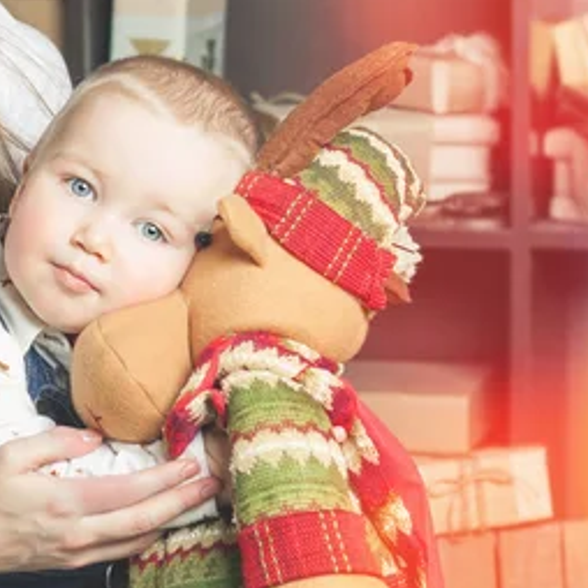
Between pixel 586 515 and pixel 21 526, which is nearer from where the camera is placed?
pixel 21 526

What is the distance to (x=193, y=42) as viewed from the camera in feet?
7.54

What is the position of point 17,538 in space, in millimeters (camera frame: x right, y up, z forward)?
(-175, -154, 1265)

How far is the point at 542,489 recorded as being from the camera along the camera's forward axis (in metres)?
1.88

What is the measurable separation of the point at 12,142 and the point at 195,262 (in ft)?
1.13

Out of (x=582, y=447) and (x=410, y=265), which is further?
(x=582, y=447)

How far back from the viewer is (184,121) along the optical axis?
1298 mm

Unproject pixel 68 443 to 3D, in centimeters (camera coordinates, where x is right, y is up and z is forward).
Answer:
(-15, -10, 129)

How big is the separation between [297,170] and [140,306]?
0.14 m

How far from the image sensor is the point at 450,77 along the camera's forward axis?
2.23m

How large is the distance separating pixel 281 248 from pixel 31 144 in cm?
41

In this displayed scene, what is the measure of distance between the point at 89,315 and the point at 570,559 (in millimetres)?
703

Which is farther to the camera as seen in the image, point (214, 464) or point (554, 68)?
point (554, 68)

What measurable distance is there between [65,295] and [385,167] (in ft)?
0.76

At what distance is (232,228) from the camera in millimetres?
1247

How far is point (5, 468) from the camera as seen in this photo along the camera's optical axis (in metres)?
1.26

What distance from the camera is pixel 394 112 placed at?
224 cm

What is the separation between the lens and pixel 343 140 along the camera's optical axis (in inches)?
53.3

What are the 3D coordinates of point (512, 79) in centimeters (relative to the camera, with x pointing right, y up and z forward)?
(24, 23, 221)

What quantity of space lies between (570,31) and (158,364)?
3.80ft

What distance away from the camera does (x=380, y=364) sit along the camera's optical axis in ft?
7.88
